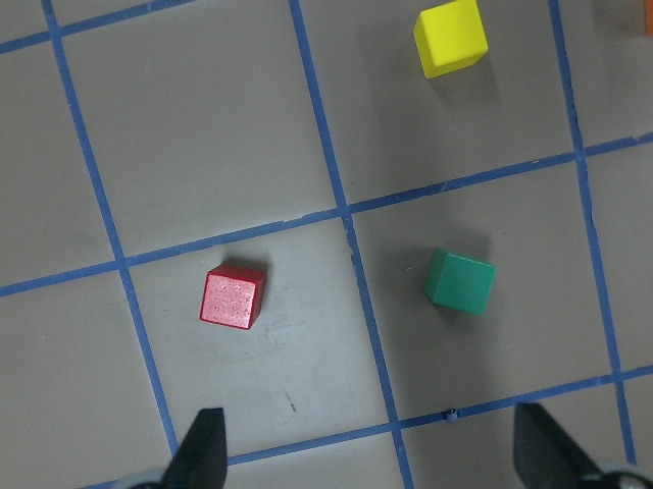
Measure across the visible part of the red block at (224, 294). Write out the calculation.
Physical size ≈ 5.4 cm
Edge pixels: (204, 290), (260, 301)
Size in the image = sqrt((260 - 204)^2 + (301 - 290)^2) = 57 px
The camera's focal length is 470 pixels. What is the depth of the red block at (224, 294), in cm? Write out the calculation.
Depth = focal length * physical size / size in the image = 470 * 5.4 / 57 = 44.5 cm
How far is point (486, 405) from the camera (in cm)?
49.9
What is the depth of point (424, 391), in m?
0.498
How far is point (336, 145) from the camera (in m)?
0.471
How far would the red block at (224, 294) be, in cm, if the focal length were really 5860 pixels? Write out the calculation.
Depth = focal length * physical size / size in the image = 5860 * 5.4 / 57 = 555.2 cm
